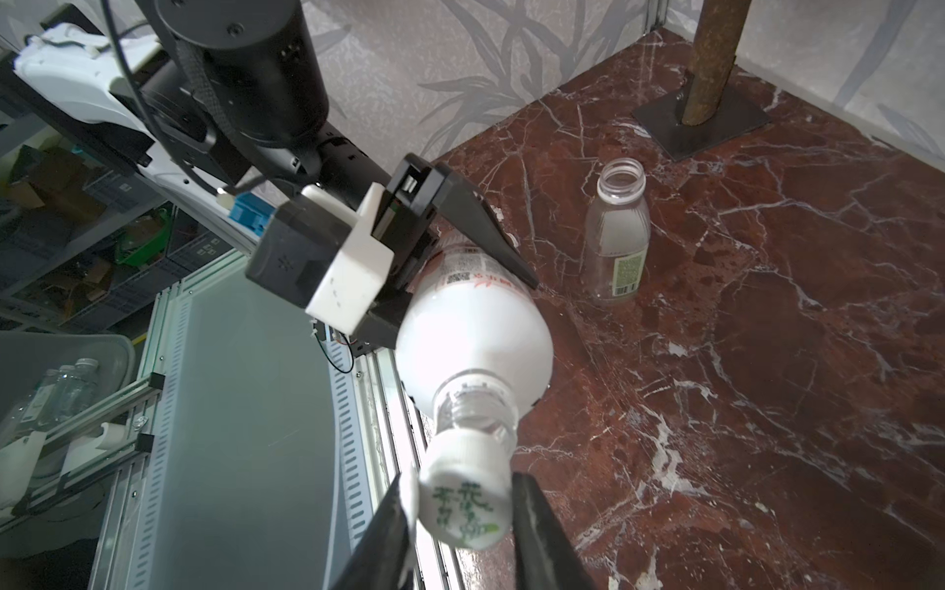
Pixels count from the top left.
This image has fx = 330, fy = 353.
How broad is the white cap @ (464, 472)? No need to be exact.
2 cm

Work out how far the white cap @ (464, 472) is from the camera's viewpoint. No need to be exact.
8 cm

Tell me the distance from the camera to the white bottle @ (474, 353). No need to be exact.
14 cm

